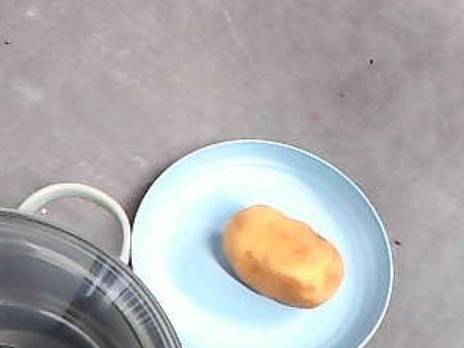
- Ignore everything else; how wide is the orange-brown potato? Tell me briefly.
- My estimate is 6.0 centimetres.
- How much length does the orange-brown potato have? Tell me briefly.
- Around 9.2 centimetres, longest side.
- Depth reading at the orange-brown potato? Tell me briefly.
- 50.3 centimetres, roughly.
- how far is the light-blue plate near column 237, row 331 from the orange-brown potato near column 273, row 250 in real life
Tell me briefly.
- The distance is about 6.9 centimetres.
